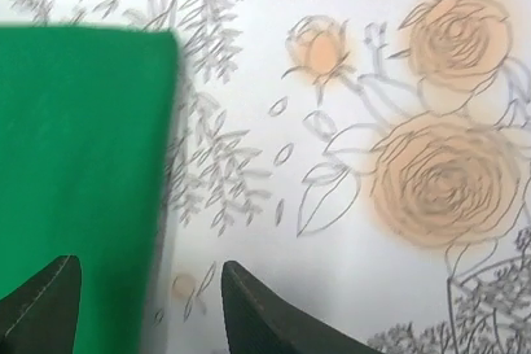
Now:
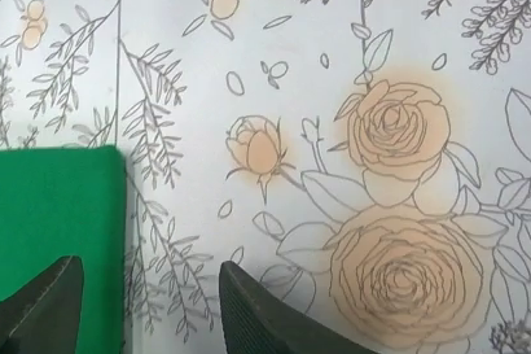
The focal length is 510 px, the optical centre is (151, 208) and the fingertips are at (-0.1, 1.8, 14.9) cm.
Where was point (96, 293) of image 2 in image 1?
[140, 180]
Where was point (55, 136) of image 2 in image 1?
[103, 21]
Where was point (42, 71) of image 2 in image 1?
out of view
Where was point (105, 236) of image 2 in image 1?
[151, 126]
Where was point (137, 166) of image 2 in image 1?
[190, 58]
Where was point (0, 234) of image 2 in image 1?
[43, 110]
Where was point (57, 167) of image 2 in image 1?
[108, 51]
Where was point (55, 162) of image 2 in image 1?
[105, 45]
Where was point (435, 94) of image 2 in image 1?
[502, 10]
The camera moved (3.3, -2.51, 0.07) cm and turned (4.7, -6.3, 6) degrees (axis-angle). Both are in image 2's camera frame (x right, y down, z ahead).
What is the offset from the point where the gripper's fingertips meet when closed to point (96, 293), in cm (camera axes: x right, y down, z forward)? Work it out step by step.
In image 1: (140, 180)
Lens distortion: small
With the camera's turn undone = (140, 180) rotated by (-4.7, 6.3, -6) degrees = (195, 220)
Disparity in x = 195 - 96 = 99 px
Pixels from centre = 195 - 151 = 44 px
Depth = (focal length * move right - pixels from centre * move ahead) / disparity = (510 * 3.3 - 44 * 0.07) / 99 = (1683 - 3.08) / 99 = 1679.92 / 99 = 17.0 cm
Right of the camera = (x - centre x) * depth / focal length = (96 - 151) * 17.0 / 510 = -1.8 cm
Down from the camera = (y - centre y) * depth / focal length = (293 - 208) * 17.0 / 510 = 2.8 cm
From the fingertips = (right, down, depth) - fingertips = (-1.8, 2.8, 17.0) - (-0.1, 1.8, 14.9) = (-1.7, 1.0, 2.1) cm
Would the fingertips close on that exact spot? no
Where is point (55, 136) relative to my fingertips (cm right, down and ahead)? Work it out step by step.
In image 1: (103, 21)
Lens distortion: small
With the camera's turn undone = (103, 21) rotated by (-4.7, 6.3, -6) degrees = (143, 71)
Disparity in x = 143 - 55 = 88 px
Pixels from centre = 143 - 151 = -8 px
Depth = (focal length * move right - pixels from centre * move ahead) / disparity = (510 * 3.3 - (-8) * 0.07) / 88 = (1683 - (-0.56)) / 88 = 1683.56 / 88 = 19.1 cm
Right of the camera = (x - centre x) * depth / focal length = (55 - 151) * 19.1 / 510 = -3.6 cm
Down from the camera = (y - centre y) * depth / focal length = (136 - 208) * 19.1 / 510 = -2.7 cm
From the fingertips = (right, down, depth) - fingertips = (-3.6, -2.7, 19.1) - (-0.1, 1.8, 14.9) = (-3.5, -4.5, 4.2) cm
Would the fingertips close on that exact spot? no
